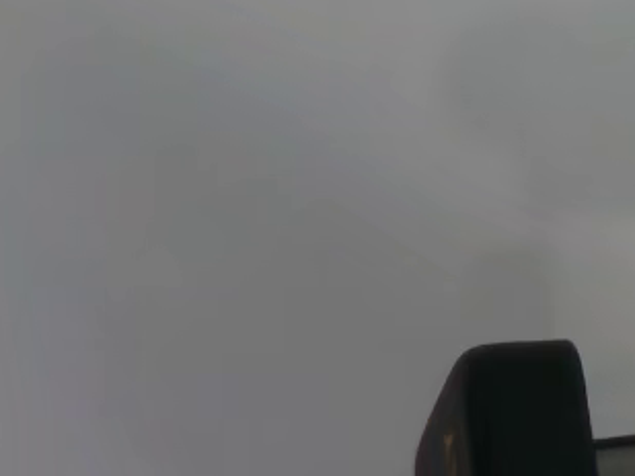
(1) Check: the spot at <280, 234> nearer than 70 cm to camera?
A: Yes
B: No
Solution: B
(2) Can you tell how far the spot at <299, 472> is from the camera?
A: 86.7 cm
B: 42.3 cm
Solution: A
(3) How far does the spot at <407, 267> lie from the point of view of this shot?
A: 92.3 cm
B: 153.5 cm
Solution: A
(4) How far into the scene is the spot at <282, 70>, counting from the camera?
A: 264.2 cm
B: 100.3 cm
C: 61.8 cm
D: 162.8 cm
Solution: B
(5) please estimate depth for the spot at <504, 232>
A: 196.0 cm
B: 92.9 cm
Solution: B
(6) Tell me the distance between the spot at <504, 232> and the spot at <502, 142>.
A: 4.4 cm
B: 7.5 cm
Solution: B
